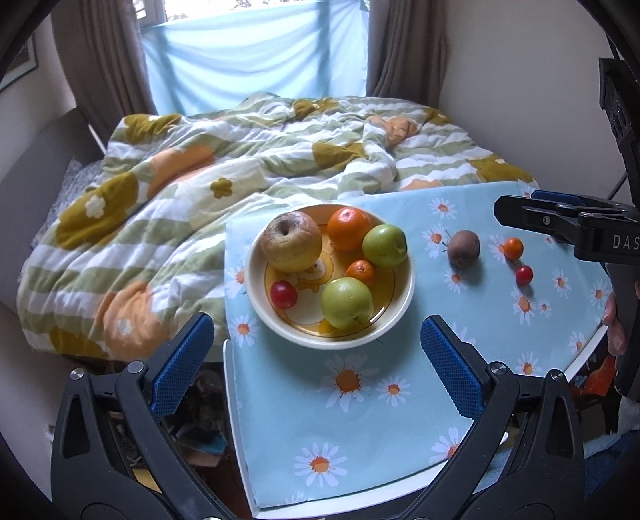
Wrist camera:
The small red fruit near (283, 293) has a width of 0.030 m.
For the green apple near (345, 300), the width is 0.052 m.
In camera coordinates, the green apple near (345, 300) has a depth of 0.232 m.
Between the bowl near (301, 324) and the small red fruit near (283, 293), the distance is 0.040 m.
